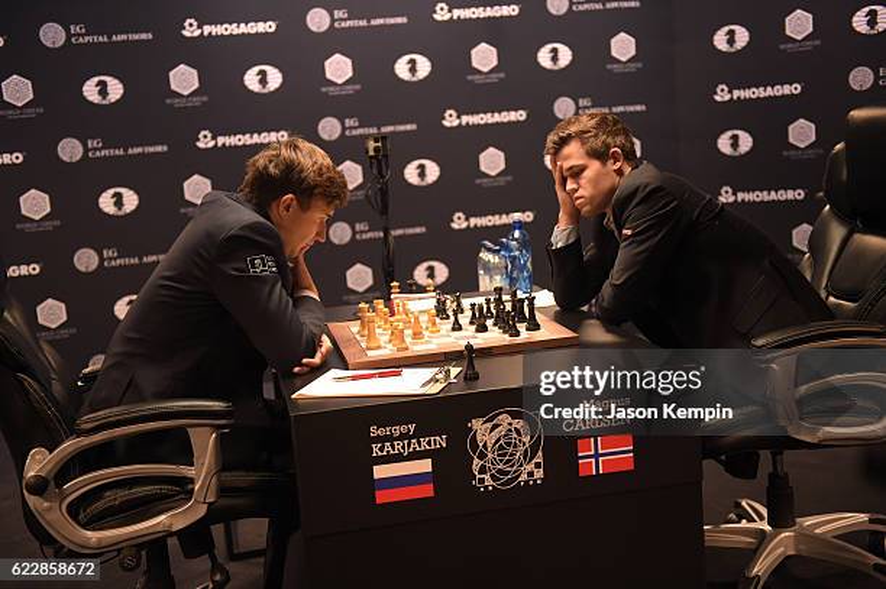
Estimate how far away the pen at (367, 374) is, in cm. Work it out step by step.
Edge pixels: (332, 378), (403, 371)
Actual size across the line of sight: about 16.3 cm
Apparent size = sqrt((403 - 332)^2 + (378 - 371)^2) = 71 px
Focal length: about 950 px
Depth = focal length * actual size / apparent size = 950 * 16.3 / 71 = 218.1 cm
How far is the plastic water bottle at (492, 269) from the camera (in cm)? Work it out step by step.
Edge pixels: (487, 240), (490, 292)
Actual size across the line of sight: about 18.3 cm
Apparent size = sqrt((490 - 487)^2 + (292 - 240)^2) = 52 px
Depth = focal length * actual size / apparent size = 950 * 18.3 / 52 = 334.3 cm
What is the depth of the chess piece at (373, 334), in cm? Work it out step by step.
Edge pixels: (370, 315), (374, 350)
Actual size across the line of sight: about 9.1 cm
Apparent size = sqrt((374 - 370)^2 + (350 - 315)^2) = 35 px
Depth = focal length * actual size / apparent size = 950 * 9.1 / 35 = 247.0 cm
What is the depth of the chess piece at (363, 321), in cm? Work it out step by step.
Edge pixels: (363, 302), (363, 336)
Actual size across the line of sight: about 9.6 cm
Apparent size = 336 - 302 = 34 px
Depth = focal length * actual size / apparent size = 950 * 9.6 / 34 = 268.2 cm
